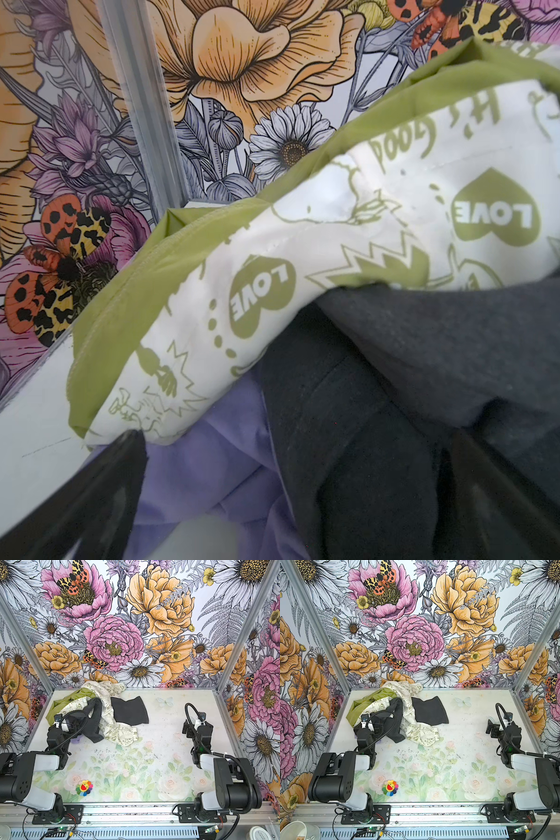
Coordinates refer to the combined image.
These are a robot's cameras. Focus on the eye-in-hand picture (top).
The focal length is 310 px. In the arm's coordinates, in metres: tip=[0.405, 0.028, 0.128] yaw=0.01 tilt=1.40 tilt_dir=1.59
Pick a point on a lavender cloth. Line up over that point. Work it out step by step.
Lavender cloth: pixel (202, 475)
Where the gripper would land: (298, 499)
Offset right in the image ≈ -0.049 m
Offset up in the image ≈ 0.025 m
Image right, in the arm's axes = (cos(yaw), sin(yaw)) = (cos(0.01), sin(0.01)) = (1.000, 0.010)
Image up, in the arm's axes = (-sin(yaw), cos(yaw)) = (-0.010, 1.000)
Move = offset right × image right + offset up × image up = -0.049 × (1.000, 0.010) + 0.025 × (-0.010, 1.000) = (-0.049, 0.025) m
Target = tip + move = (0.405, 0.028) + (-0.049, 0.025) = (0.356, 0.053) m
Distance to move = √((-0.049)² + 0.025²) = 0.055 m
Lined up before the move (within 0.02 m)? 0.055 ≥ 0.02, so no
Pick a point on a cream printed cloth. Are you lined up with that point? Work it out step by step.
Cream printed cloth: pixel (372, 232)
Where the gripper would land: (298, 499)
Offset right in the image ≈ 0.023 m
Offset up in the image ≈ 0.039 m
Image right, in the arm's axes = (cos(yaw), sin(yaw)) = (cos(0.01), sin(0.01)) = (1.000, 0.010)
Image up, in the arm's axes = (-sin(yaw), cos(yaw)) = (-0.010, 1.000)
Move = offset right × image right + offset up × image up = 0.023 × (1.000, 0.010) + 0.039 × (-0.010, 1.000) = (0.023, 0.039) m
Target = tip + move = (0.405, 0.028) + (0.023, 0.039) = (0.428, 0.067) m
Distance to move = √(0.023² + 0.039²) = 0.045 m
Lined up (within 0.02 m)? 0.045 ≥ 0.02, so no
